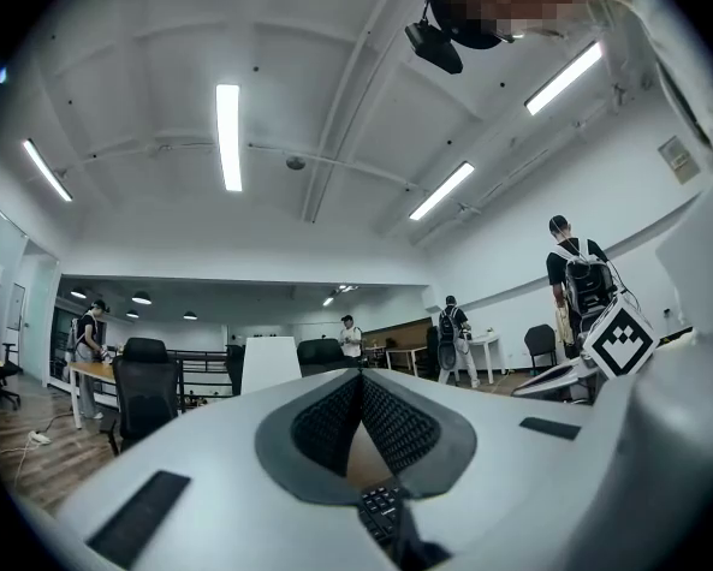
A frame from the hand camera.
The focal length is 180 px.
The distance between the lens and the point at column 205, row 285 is 458.0 cm.
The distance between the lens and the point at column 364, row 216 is 372.3 cm.
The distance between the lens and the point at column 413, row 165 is 251.2 cm.
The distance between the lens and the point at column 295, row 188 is 289.6 cm.
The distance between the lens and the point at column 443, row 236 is 399.4 cm.
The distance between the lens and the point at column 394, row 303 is 593.3 cm.
